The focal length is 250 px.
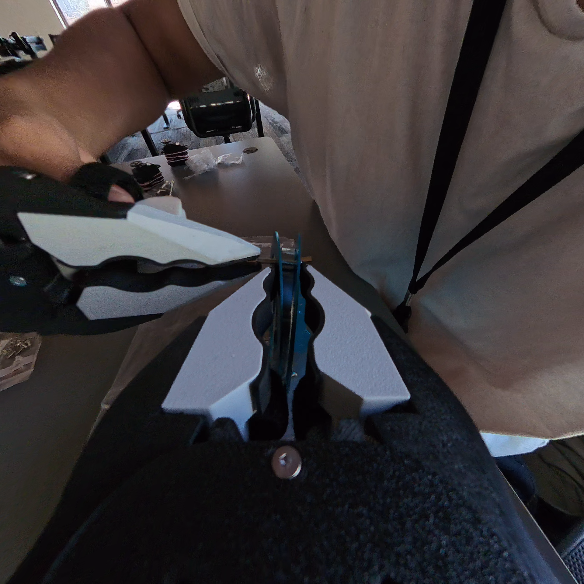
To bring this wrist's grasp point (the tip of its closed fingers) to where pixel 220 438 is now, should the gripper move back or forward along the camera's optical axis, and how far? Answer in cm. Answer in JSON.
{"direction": "back", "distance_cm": 9.6}

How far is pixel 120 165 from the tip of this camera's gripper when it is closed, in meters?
0.626

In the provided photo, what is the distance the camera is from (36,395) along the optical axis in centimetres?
21.7

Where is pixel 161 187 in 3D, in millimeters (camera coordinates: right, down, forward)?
(-244, -196, 459)

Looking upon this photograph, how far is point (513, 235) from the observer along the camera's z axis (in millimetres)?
170

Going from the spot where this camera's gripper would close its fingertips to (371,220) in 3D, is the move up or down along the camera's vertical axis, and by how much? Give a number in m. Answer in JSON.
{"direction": "up", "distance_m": 0.058}

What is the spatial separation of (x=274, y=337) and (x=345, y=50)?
0.219m

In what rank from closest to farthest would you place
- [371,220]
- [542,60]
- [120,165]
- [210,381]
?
1. [210,381]
2. [542,60]
3. [371,220]
4. [120,165]

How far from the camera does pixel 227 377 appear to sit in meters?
0.071

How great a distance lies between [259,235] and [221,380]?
0.300m

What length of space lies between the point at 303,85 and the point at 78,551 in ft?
0.984

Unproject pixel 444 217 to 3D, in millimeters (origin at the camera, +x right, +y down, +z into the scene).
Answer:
(124, -61, 199)

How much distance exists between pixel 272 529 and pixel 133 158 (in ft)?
11.806

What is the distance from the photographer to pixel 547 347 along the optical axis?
0.177m

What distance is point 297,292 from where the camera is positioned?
125 mm

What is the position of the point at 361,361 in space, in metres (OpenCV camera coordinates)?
(0.022, 0.022, 0.077)

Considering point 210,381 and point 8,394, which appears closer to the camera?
point 210,381

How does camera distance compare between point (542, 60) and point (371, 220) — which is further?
point (371, 220)

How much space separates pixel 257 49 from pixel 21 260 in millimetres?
267

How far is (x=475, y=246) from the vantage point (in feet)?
0.626

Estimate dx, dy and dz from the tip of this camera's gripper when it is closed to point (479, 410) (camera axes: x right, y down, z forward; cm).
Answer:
(17.2, 12.3, 7.2)

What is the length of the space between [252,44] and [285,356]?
28.9 cm

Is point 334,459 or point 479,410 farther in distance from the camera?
point 479,410

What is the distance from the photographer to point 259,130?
2.370 metres

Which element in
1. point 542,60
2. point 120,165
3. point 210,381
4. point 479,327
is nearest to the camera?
point 210,381

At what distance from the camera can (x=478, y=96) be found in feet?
0.488

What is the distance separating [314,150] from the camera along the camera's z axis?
10.13 inches
